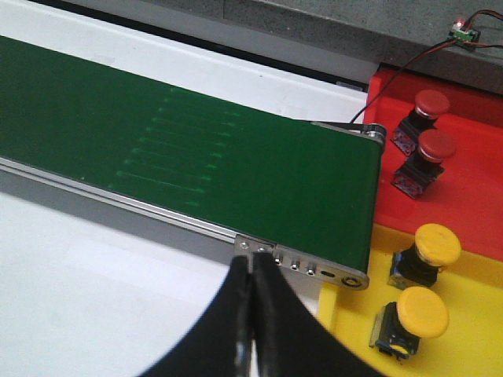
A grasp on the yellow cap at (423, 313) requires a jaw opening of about 4 centimetres.
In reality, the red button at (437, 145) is 4 centimetres wide.
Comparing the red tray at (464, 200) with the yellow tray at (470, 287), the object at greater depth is the red tray.
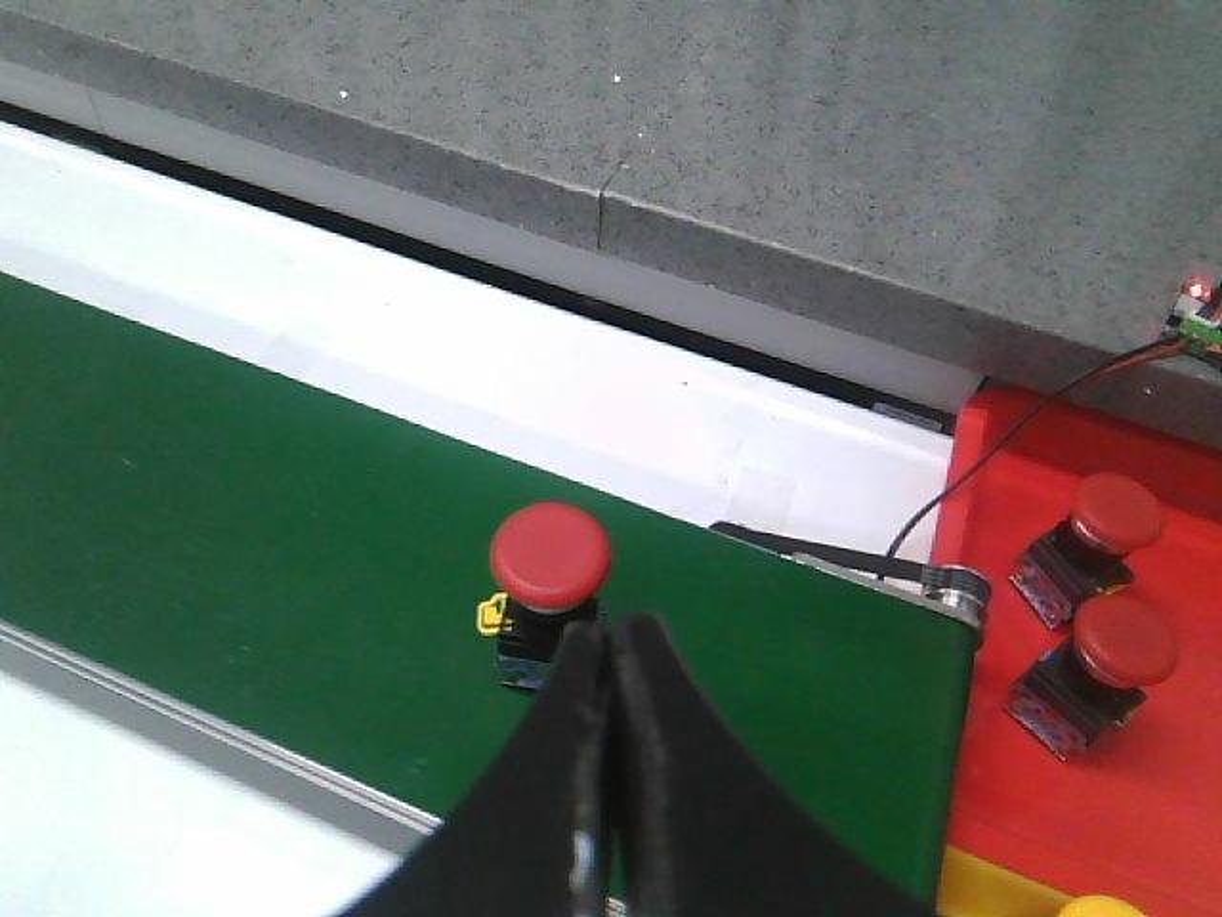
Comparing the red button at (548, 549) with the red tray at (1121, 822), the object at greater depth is the red tray.
